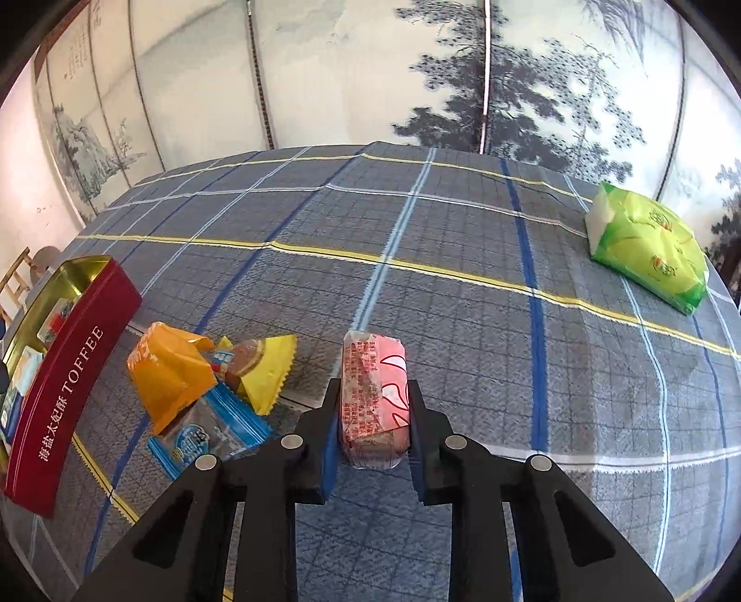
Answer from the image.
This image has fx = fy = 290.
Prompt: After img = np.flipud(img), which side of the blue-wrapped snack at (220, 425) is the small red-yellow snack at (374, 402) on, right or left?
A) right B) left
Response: A) right

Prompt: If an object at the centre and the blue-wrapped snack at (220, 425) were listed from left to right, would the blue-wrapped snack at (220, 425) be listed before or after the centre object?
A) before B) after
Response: A) before

